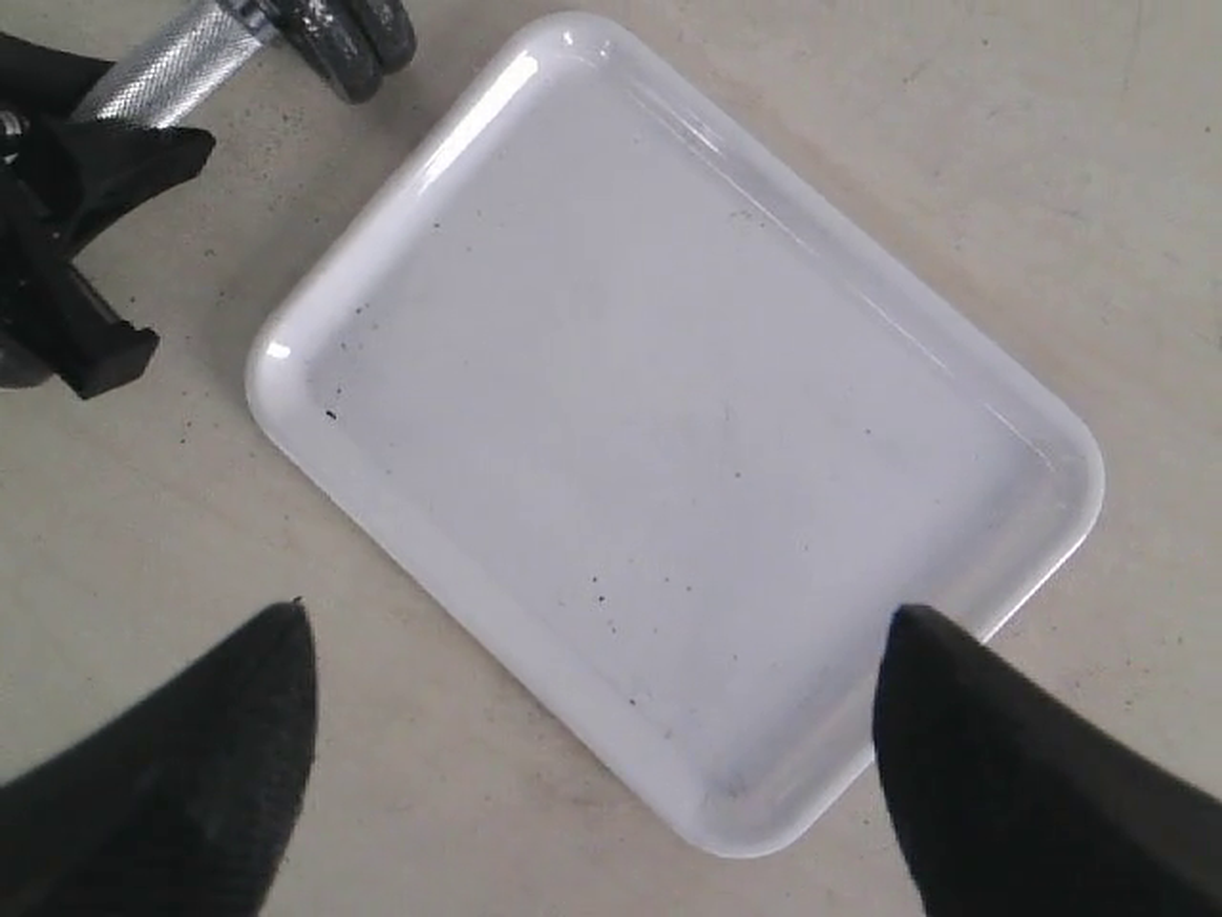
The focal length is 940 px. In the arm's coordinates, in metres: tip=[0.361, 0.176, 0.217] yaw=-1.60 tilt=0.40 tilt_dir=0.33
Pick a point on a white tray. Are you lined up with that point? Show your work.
White tray: pixel (669, 430)
Where the gripper would land: (684, 518)
Gap right in the image: about -0.006 m
Gap up in the image: about 0.032 m
Image right, in the arm's axes = (cos(yaw), sin(yaw)) = (cos(-1.60), sin(-1.60)) = (-0.029, -1.000)
Image up, in the arm's axes = (-sin(yaw), cos(yaw)) = (1.000, -0.029)
Move = gap right * image right + gap up * image up = -0.006 * (-0.029, -1.000) + 0.032 * (1.000, -0.029) = (0.032, 0.005) m
Goal = tip + move = (0.361, 0.176) + (0.032, 0.005) = (0.393, 0.181) m
Length of the move = sqrt(0.032^2 + 0.005^2) = 0.032 m
Lined up (within 0.02 m)? 0.032 >= 0.02, so no
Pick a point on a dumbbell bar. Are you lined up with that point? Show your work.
Dumbbell bar: pixel (354, 42)
Where the gripper would land: (684, 518)
Gap right in the image: about -0.097 m
Gap up in the image: about 0.145 m
Image right, in the arm's axes = (cos(yaw), sin(yaw)) = (cos(-1.60), sin(-1.60)) = (-0.029, -1.000)
Image up, in the arm's axes = (-sin(yaw), cos(yaw)) = (1.000, -0.029)
Move = gap right * image right + gap up * image up = -0.097 * (-0.029, -1.000) + 0.145 * (1.000, -0.029) = (0.148, 0.093) m
Goal = tip + move = (0.361, 0.176) + (0.148, 0.093) = (0.509, 0.269) m
Length of the move = sqrt(0.148^2 + 0.093^2) = 0.175 m
Lined up (within 0.02 m)? 0.175 >= 0.02, so no
